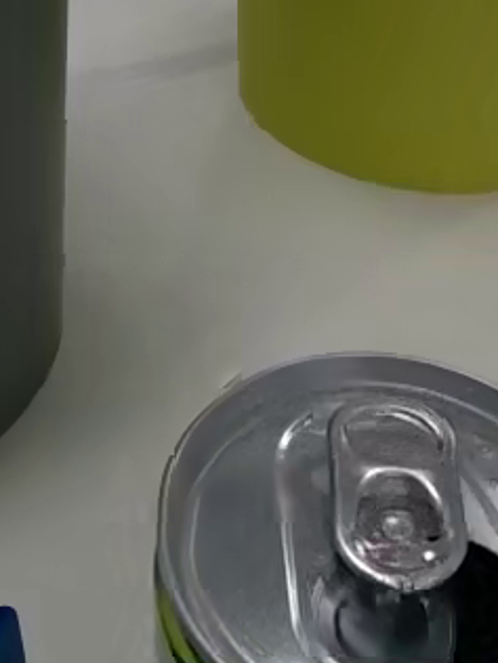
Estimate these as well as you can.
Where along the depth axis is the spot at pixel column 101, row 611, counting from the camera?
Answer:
18.9 centimeters
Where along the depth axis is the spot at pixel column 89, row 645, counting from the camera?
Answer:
18.3 centimeters
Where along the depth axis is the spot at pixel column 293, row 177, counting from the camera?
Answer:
33.8 centimeters
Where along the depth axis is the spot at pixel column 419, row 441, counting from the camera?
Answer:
9.6 centimeters
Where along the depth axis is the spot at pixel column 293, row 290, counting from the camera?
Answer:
28.2 centimeters
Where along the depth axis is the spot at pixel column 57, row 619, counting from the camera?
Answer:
18.7 centimeters
